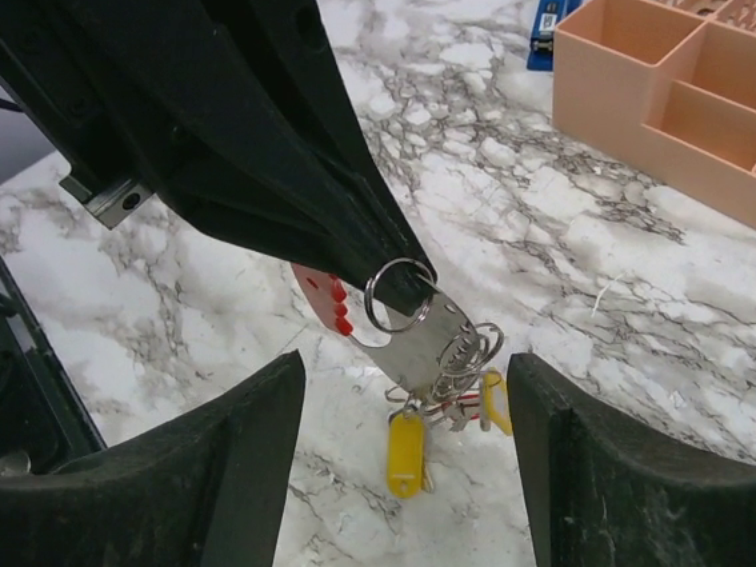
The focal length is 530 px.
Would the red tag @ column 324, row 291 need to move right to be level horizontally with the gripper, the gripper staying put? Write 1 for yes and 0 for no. 1
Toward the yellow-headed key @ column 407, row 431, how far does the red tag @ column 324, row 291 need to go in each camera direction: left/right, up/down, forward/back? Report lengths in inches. right by 1.3 inches, down by 3.2 inches, forward by 3.1 inches
